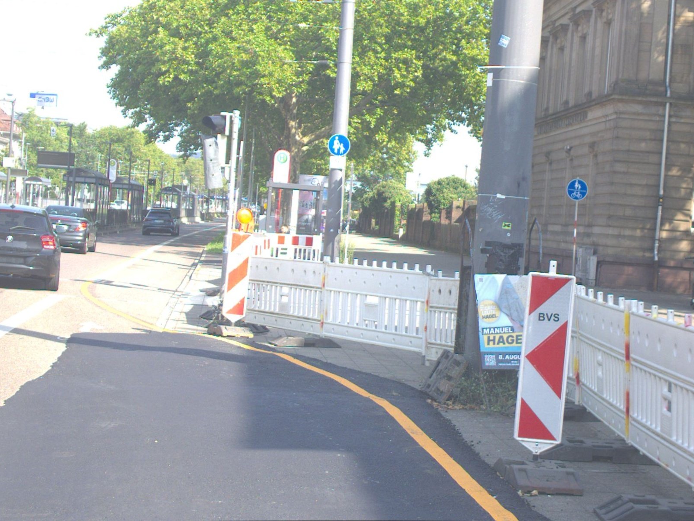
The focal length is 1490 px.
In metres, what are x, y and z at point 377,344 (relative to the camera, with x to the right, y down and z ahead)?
(0.39, 1.06, 18.99)

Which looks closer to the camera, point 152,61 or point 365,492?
point 365,492

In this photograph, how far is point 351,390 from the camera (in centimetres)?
1274

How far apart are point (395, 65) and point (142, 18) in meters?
12.1

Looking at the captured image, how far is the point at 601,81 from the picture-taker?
149ft

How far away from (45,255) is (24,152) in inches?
1039

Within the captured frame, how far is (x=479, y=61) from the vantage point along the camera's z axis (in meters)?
59.5

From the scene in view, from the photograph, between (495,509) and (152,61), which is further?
(152,61)

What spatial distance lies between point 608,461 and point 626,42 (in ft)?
113

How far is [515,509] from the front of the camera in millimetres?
8107

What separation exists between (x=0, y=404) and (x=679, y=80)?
32552 mm

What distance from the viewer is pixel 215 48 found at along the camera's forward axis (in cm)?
5526

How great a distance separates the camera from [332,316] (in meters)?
18.5

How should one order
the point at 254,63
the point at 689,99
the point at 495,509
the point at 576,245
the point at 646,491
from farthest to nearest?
1. the point at 254,63
2. the point at 576,245
3. the point at 689,99
4. the point at 646,491
5. the point at 495,509

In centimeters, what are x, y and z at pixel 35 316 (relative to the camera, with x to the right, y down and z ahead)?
(-420, 75, 2001)

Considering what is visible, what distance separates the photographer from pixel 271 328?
66.2ft

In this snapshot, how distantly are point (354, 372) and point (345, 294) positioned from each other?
373 centimetres

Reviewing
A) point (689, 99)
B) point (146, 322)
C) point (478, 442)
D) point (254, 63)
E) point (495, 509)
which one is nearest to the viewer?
point (495, 509)

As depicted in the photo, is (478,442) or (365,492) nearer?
(365,492)

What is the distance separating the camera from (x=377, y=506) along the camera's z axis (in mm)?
7849

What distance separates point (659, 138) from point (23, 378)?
30162mm

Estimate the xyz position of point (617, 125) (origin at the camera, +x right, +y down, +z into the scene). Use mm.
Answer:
(7766, -3861, 42824)

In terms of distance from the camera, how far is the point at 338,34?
2256 inches
